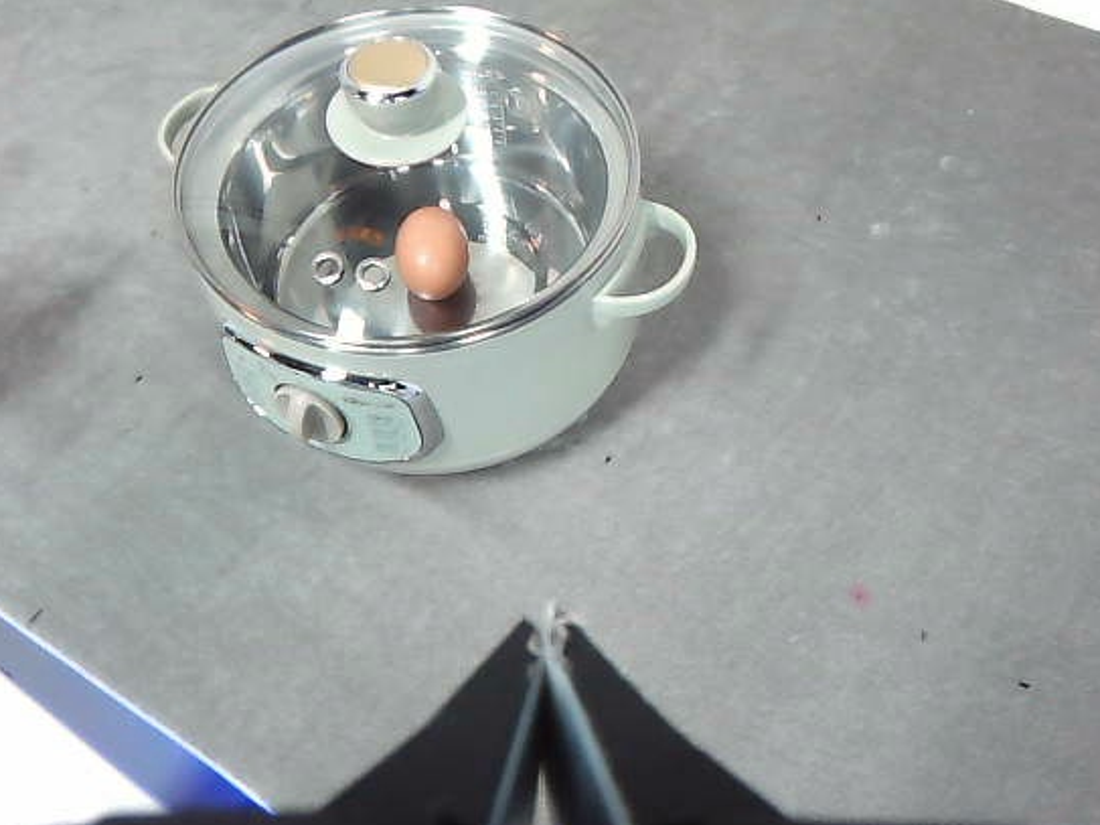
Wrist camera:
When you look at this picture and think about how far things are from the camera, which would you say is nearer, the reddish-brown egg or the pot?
The pot

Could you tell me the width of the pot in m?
Approx. 0.237 metres

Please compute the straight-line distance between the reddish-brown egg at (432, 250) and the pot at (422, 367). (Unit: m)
Approx. 0.100 metres

